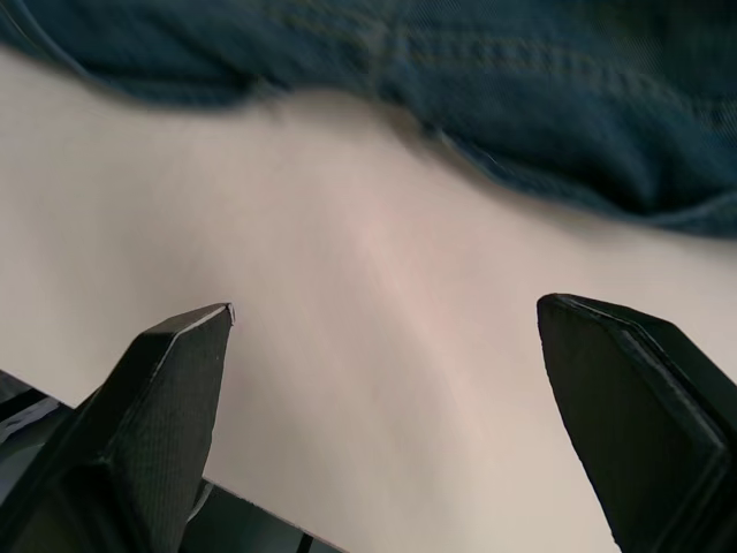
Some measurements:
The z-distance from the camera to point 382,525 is 0.184 m.
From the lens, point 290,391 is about 0.190 m away.
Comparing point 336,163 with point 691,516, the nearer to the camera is point 691,516.
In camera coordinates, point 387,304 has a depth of 0.193 m.
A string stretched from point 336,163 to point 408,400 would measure 0.106 m.
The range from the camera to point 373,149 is 0.194 m.
